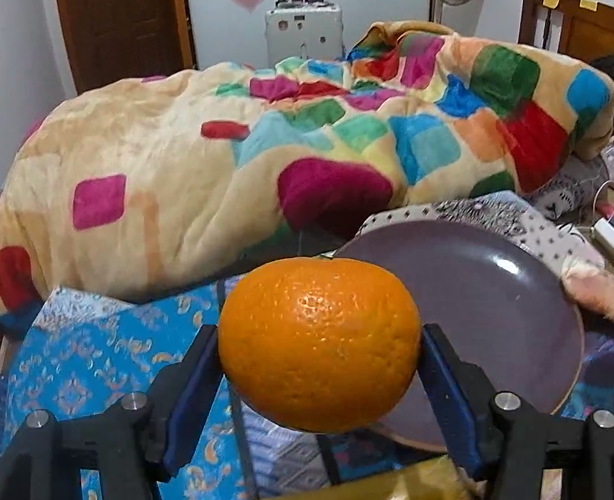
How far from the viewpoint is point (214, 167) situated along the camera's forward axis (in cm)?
47.8

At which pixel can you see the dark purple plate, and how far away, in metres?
(489, 294), 0.242 metres

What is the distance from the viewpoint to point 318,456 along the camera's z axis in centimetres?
17.7

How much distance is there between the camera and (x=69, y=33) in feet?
5.66

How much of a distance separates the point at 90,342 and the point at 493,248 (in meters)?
0.34

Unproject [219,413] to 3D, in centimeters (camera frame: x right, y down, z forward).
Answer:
(-5.5, 10.2, 20.2)

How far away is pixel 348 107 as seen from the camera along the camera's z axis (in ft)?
2.00

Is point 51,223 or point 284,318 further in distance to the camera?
point 51,223

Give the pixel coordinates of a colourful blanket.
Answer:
(298,155)

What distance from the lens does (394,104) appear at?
0.59 meters

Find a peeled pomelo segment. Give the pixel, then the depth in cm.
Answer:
(605, 297), 19.8 cm

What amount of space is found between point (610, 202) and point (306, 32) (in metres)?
1.39

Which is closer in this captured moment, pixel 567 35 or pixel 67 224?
pixel 67 224

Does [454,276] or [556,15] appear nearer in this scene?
[454,276]

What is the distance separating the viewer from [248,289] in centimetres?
10.5

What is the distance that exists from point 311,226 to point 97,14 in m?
2.47

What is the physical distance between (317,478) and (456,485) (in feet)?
0.25

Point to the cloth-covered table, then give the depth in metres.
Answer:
[101, 364], 0.227 metres

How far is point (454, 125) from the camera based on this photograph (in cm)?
54.6

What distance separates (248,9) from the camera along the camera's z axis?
157.3 cm

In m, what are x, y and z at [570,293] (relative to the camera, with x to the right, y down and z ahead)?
(0.190, 0.033, 0.205)
